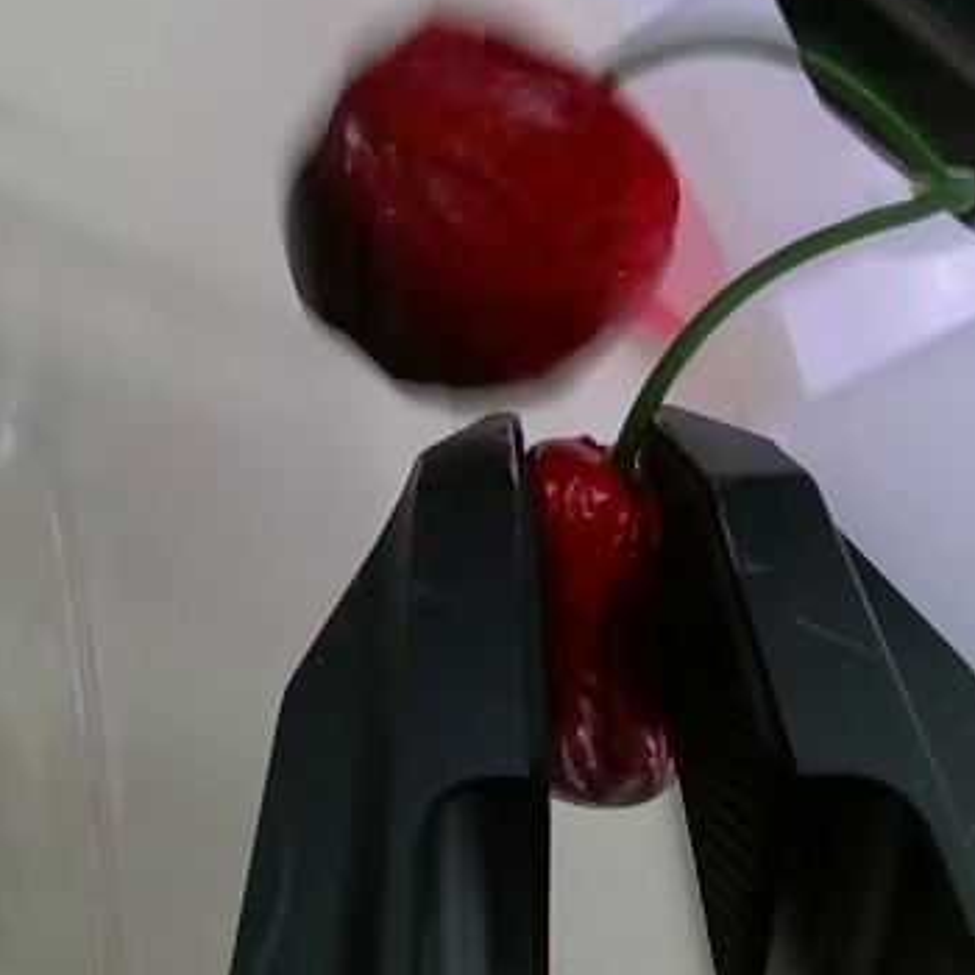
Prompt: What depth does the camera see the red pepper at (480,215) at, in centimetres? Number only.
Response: 8.3

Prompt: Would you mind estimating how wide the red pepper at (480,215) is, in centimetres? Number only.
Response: 2.8

